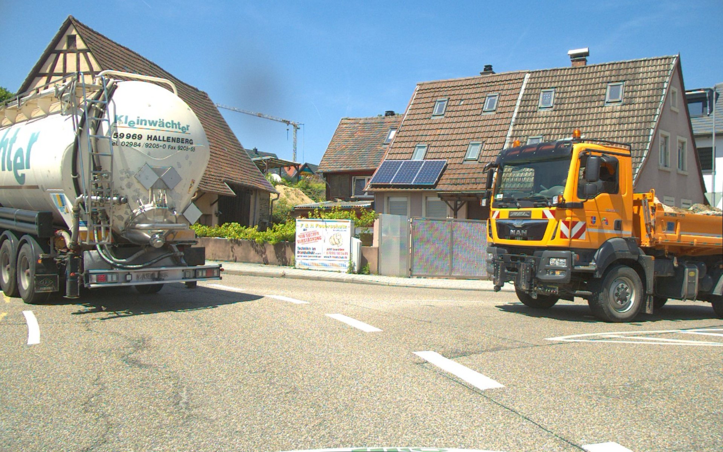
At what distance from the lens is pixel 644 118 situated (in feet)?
74.9

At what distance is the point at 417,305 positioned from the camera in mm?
11491

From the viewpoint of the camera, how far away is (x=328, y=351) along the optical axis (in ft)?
23.1

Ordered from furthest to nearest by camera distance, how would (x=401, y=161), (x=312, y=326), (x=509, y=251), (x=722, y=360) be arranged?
(x=401, y=161)
(x=509, y=251)
(x=312, y=326)
(x=722, y=360)

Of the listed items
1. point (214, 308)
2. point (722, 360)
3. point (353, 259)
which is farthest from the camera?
point (353, 259)

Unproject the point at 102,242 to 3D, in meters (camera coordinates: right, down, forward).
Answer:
(-4.12, 0.29, 9.48)

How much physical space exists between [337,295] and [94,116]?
601cm

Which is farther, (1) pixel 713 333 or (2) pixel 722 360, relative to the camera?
(1) pixel 713 333

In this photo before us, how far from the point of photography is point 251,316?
9.61m

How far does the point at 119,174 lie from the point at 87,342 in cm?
276

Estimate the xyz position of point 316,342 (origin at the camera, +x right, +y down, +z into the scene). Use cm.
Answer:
(-64, 143, 757)

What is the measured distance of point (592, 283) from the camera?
10.4m

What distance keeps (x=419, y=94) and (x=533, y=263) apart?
19.6 meters

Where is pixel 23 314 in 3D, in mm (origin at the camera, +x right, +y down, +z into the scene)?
(-5614, 1437, 9932)

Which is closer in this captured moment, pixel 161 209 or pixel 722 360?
pixel 722 360

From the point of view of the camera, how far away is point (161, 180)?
9.58m

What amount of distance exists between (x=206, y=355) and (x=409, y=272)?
1292cm

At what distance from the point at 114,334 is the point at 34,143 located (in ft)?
14.0

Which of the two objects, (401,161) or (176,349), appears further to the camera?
(401,161)

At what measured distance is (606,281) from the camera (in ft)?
34.1

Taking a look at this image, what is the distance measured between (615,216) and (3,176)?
38.0ft

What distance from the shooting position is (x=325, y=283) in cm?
1654

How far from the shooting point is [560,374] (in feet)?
20.0
